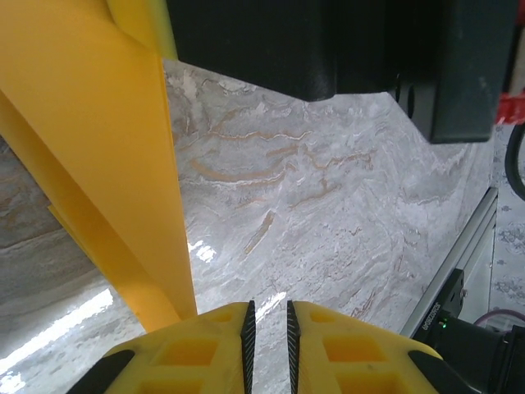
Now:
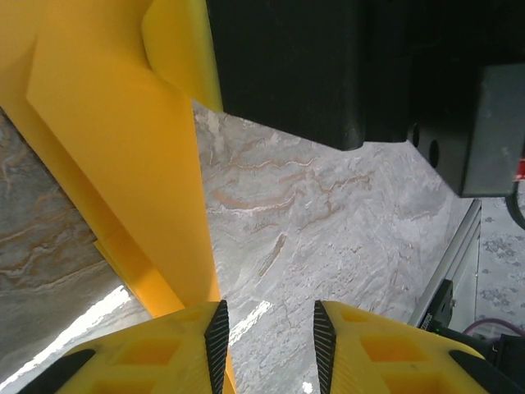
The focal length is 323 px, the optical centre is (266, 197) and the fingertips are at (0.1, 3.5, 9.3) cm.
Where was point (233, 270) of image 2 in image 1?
[215, 245]
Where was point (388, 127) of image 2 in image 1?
[363, 76]
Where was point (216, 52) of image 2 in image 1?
out of view
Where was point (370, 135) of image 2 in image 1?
[342, 86]
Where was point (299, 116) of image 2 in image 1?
[257, 61]
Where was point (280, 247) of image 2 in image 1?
[268, 224]
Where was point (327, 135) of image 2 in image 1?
[290, 84]
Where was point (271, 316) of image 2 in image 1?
[259, 296]
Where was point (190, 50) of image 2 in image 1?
out of view
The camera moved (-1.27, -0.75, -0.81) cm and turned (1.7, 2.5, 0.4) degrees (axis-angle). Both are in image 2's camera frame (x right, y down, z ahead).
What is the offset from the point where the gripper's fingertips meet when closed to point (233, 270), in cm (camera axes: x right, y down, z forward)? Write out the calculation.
In image 1: (215, 245)
Lens distortion: small
Corrected for the turn = (215, 245) rotated by (-1.7, -2.5, -0.4) degrees = (201, 256)
Disparity in x = 201 - 233 = -32 px
Pixels from centre = 201 - 266 = -65 px
Depth = (focal length * move right - pixels from centre * move ahead) / disparity = (323 * (-1.27) - (-65) * (-0.81)) / (-32) = (-410.21 - 52.65) / (-32) = -462.86 / (-32) = 14.5 cm
Right of the camera = (x - centre x) * depth / focal length = (233 - 266) * 14.5 / 323 = -1.5 cm
Down from the camera = (y - centre y) * depth / focal length = (270 - 197) * 14.5 / 323 = 3.3 cm
Offset = (right, down, depth) - fingertips = (-1.5, 3.3, 14.5) - (0.1, 3.5, 9.3) = (-1.6, -0.2, 5.2) cm
Between the fingers? no
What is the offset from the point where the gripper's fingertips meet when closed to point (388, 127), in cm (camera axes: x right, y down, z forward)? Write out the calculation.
In image 1: (363, 76)
Lens distortion: small
Corrected for the turn = (363, 76) rotated by (-1.7, -2.5, -0.4) degrees = (346, 88)
Disparity in x = 346 - 388 = -42 px
Pixels from centre = 346 - 266 = 80 px
Depth = (focal length * move right - pixels from centre * move ahead) / disparity = (323 * (-1.27) - 80 * (-0.81)) / (-42) = (-410.21 - (-64.8)) / (-42) = -345.41 / (-42) = 8.2 cm
Right of the camera = (x - centre x) * depth / focal length = (388 - 266) * 8.2 / 323 = 3.1 cm
Down from the camera = (y - centre y) * depth / focal length = (127 - 197) * 8.2 / 323 = -1.8 cm
Offset = (right, down, depth) - fingertips = (3.1, -1.8, 8.2) - (0.1, 3.5, 9.3) = (3.0, -5.3, -1.1) cm
Between the fingers? no
